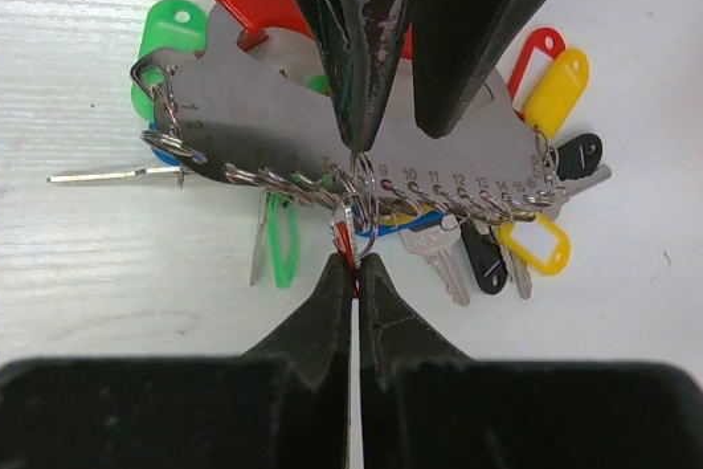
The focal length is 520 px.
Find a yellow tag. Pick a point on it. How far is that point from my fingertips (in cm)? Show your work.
Where the fingertips would meet: at (357, 263), depth ≈ 14.9 cm
Yellow tag: at (547, 109), depth ≈ 22.7 cm
Forward = object depth − fingertip depth = 22.7 − 14.9 = 7.8 cm
Right of the fingertips ≈ 8.3 cm
Down from the fingertips ≈ -5.9 cm
Total distance = √(forward² + right² + down²) = √(7.8² + 8.3² + (-5.9)²) = 12.8 cm
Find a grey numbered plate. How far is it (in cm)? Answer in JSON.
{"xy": [245, 115], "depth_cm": 14.9}
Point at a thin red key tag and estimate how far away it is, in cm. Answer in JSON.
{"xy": [544, 40], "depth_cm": 23.0}
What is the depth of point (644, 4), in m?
0.245
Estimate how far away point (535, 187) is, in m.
0.191
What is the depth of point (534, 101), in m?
0.227
